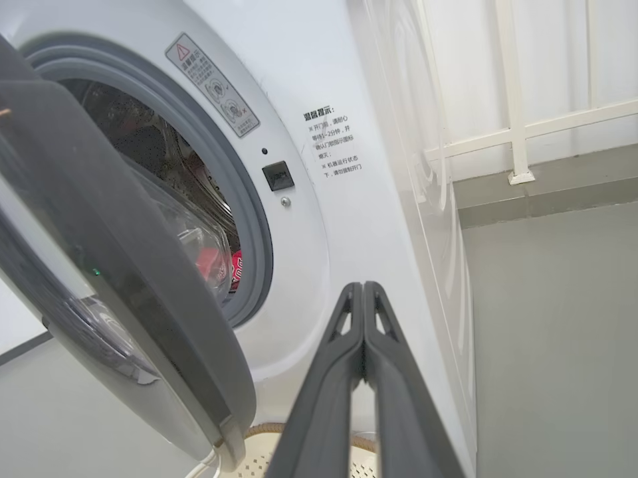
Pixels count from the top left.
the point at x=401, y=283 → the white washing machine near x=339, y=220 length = 7.5 cm
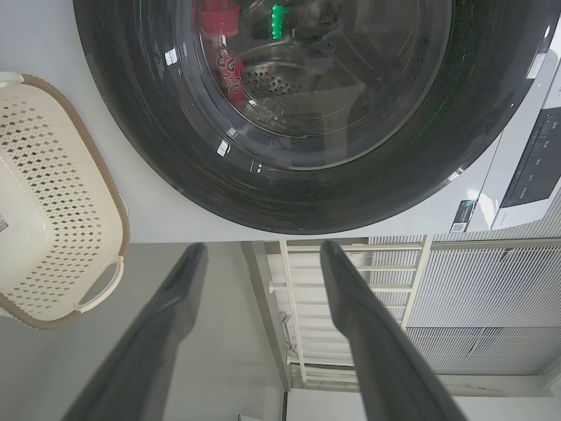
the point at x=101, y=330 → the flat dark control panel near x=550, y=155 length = 85.6 cm
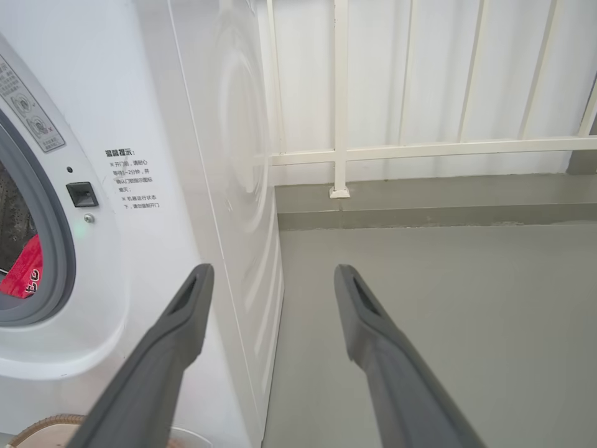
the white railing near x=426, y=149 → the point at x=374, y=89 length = 28.7 cm
